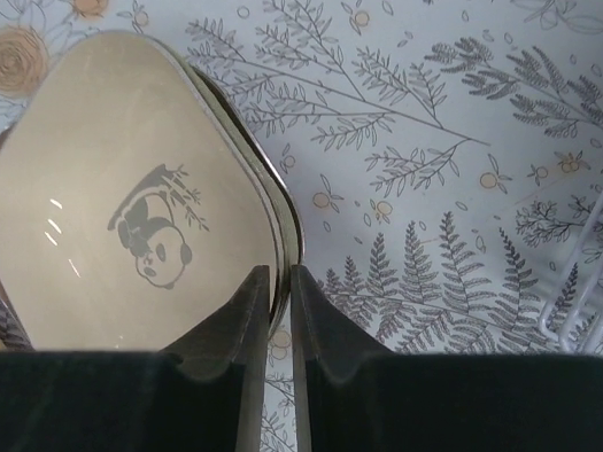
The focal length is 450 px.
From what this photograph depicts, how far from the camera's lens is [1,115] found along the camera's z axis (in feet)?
0.795

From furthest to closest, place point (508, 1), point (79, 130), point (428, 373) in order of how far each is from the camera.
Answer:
point (508, 1) > point (79, 130) > point (428, 373)

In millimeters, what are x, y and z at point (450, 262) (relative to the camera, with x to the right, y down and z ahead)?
(79, 19, 244)

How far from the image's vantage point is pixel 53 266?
20.9cm

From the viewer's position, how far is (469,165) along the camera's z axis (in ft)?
0.784

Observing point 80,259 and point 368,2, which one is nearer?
point 80,259

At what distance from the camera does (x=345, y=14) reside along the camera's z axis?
0.767 feet

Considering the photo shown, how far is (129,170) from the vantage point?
19.9cm

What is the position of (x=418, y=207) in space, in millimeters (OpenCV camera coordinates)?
(62, -10, 242)

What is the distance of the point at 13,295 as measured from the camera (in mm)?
205

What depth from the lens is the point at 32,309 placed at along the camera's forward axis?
205mm

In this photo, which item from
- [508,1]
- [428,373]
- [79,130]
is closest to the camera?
[428,373]

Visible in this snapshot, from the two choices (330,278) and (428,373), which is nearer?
(428,373)

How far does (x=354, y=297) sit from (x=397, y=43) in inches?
5.37

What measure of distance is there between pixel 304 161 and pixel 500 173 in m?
0.102

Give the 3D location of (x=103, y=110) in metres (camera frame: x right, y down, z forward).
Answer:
(-0.087, -0.051, 0.194)

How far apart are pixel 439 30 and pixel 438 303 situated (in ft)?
0.471

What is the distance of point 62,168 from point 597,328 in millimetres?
283

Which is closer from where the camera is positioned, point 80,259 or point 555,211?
point 80,259

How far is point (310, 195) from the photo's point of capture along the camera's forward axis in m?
0.242

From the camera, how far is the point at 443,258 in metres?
0.244

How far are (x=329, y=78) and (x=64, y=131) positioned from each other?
0.132 metres
